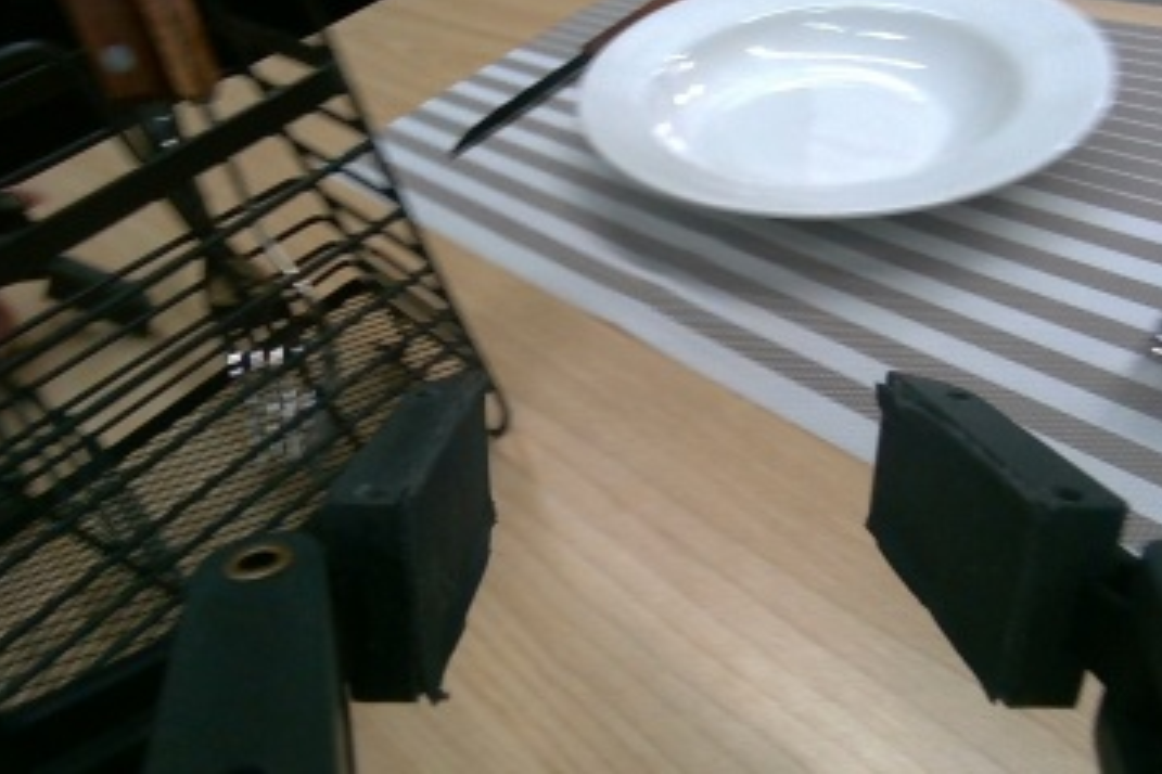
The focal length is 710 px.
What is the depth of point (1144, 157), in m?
0.272
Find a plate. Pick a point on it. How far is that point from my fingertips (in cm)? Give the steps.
Where the fingertips would meet: pixel (676, 424), depth ≈ 11.2 cm
Plate: pixel (841, 92), depth ≈ 32.8 cm
Ahead = object depth − fingertip depth = 32.8 − 11.2 = 21.6 cm
Right of the fingertips ≈ 9.4 cm
Down from the fingertips ≈ -14.2 cm
Total distance = √(ahead² + right² + down²) = √(21.6² + 9.4² + (-14.2)²) = 27.5 cm
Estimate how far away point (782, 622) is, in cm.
17.9
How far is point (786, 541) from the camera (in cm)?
19.3
